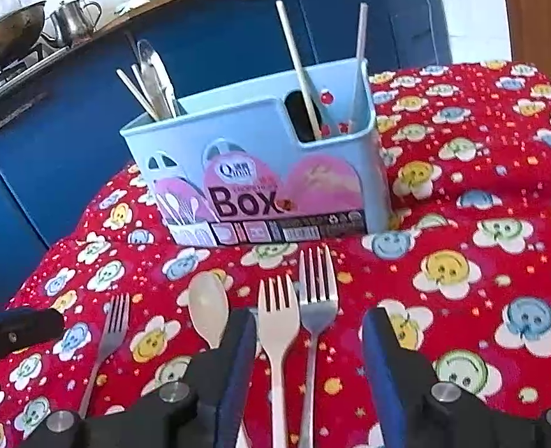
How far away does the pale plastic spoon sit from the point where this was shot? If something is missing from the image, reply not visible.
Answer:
24.6 cm
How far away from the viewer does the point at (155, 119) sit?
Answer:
32.5 cm
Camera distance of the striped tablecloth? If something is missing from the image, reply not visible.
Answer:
not visible
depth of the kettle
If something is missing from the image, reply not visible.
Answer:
93.4 cm
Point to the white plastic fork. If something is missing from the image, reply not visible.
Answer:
(280, 371)
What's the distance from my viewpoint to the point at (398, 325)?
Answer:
19.8 cm
